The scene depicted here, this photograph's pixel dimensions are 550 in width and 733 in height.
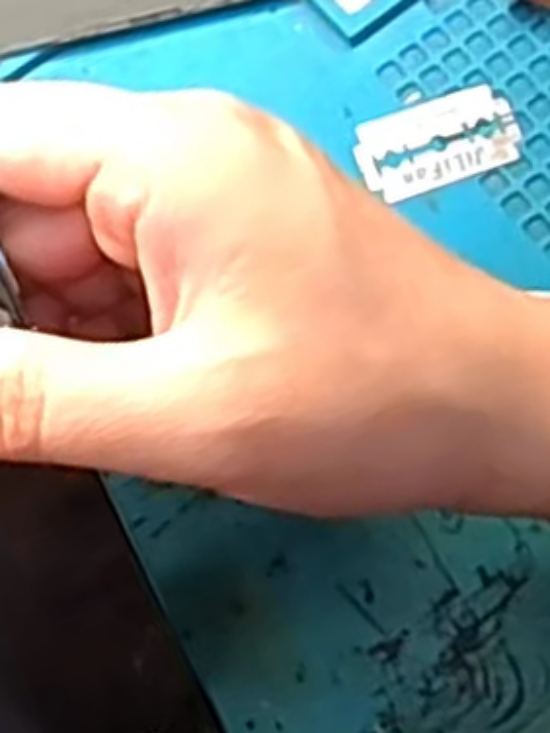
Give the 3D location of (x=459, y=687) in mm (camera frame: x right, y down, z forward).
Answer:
(42, 73, 311)

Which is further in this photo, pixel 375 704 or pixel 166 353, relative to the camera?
pixel 375 704

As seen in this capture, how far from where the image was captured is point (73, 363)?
22.2 cm

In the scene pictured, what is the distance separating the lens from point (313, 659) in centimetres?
31.1

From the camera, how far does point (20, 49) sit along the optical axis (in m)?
0.342

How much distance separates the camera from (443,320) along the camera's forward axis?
0.234 meters

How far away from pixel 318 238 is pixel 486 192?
128 millimetres

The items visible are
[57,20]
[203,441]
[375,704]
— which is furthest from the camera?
[57,20]

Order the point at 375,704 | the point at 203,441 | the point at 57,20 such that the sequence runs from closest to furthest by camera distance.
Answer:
the point at 203,441
the point at 375,704
the point at 57,20

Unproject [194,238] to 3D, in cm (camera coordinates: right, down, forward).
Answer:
(-1.4, -2.2, 22.6)

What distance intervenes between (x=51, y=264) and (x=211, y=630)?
0.103 metres

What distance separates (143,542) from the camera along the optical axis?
31.0 cm

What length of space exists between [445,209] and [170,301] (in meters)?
0.128

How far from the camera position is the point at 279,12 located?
1.162ft

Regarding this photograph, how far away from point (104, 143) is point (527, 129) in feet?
0.508

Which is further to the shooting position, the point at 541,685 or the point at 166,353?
the point at 541,685

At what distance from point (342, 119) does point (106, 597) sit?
0.149m

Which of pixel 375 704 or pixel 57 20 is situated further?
pixel 57 20

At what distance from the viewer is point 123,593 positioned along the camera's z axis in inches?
10.13

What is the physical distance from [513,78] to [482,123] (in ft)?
0.055

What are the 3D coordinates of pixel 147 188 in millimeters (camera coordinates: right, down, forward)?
(-22, -31, 227)

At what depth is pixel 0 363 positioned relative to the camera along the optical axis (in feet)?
0.735

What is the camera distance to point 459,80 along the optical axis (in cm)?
35.3
